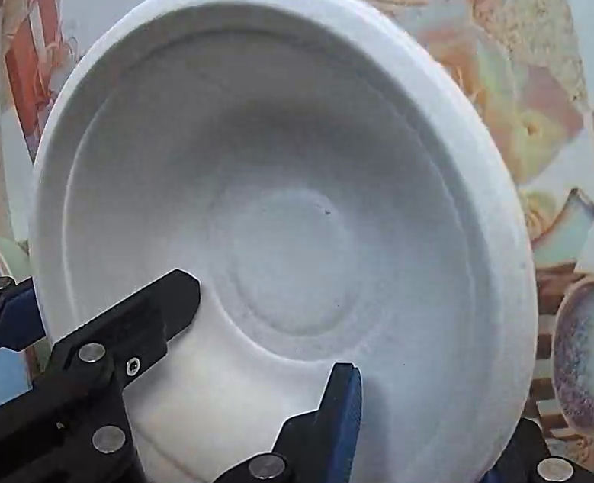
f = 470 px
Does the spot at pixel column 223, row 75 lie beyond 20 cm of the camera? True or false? false
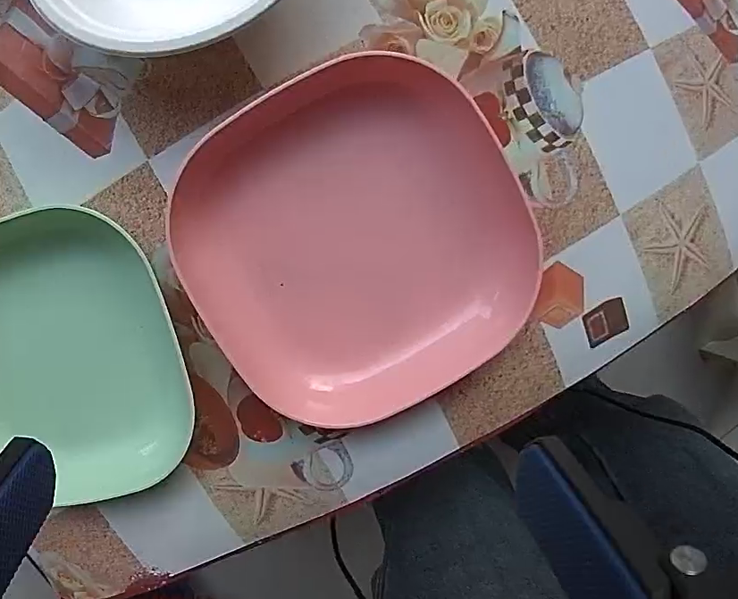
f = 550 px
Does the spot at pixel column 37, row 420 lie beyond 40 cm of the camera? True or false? false
